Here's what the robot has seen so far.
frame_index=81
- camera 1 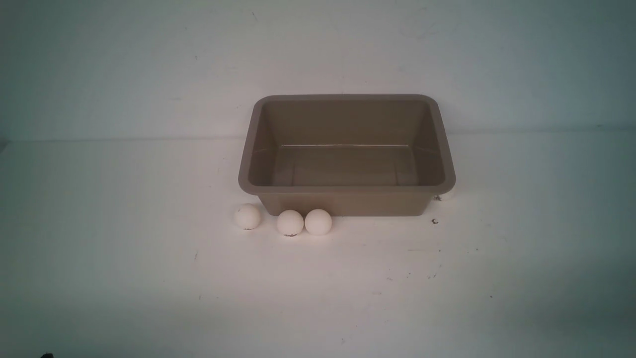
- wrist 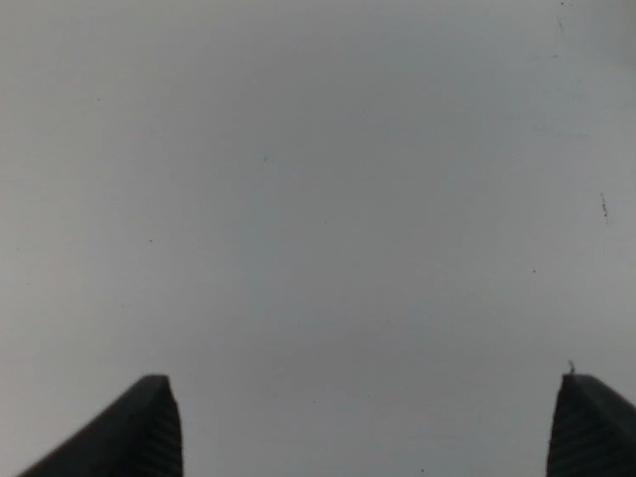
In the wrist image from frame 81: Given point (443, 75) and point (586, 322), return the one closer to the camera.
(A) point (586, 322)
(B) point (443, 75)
(A) point (586, 322)
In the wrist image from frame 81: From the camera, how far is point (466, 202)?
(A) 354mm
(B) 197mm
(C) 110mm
(A) 354mm
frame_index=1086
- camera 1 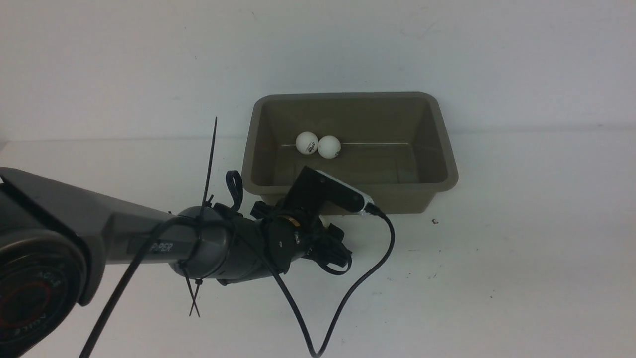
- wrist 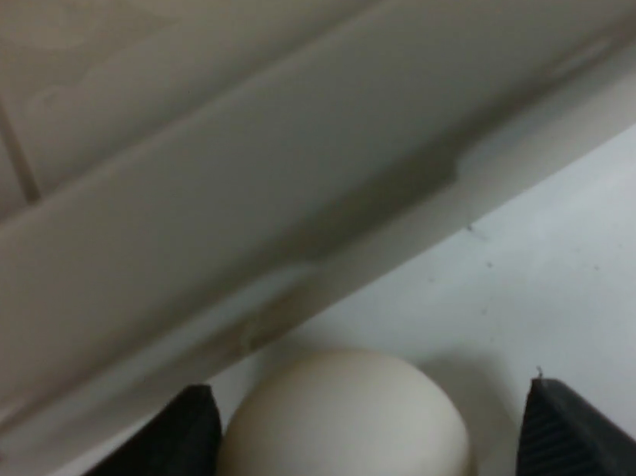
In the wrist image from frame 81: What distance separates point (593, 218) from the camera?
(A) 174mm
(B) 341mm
(B) 341mm
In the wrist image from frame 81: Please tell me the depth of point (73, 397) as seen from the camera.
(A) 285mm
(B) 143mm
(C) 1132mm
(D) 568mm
(A) 285mm
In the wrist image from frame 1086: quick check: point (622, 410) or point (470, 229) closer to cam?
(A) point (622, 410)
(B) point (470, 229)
(A) point (622, 410)
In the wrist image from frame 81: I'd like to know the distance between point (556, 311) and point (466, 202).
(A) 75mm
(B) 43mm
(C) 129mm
(A) 75mm
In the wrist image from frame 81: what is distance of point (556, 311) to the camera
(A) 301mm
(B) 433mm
(A) 301mm
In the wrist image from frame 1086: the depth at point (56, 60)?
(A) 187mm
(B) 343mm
(A) 187mm
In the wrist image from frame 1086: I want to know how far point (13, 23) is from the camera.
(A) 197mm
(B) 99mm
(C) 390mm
(A) 197mm
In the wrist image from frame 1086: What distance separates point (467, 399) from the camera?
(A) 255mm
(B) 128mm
(B) 128mm
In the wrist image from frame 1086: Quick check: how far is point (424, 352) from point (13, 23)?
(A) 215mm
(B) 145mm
(B) 145mm
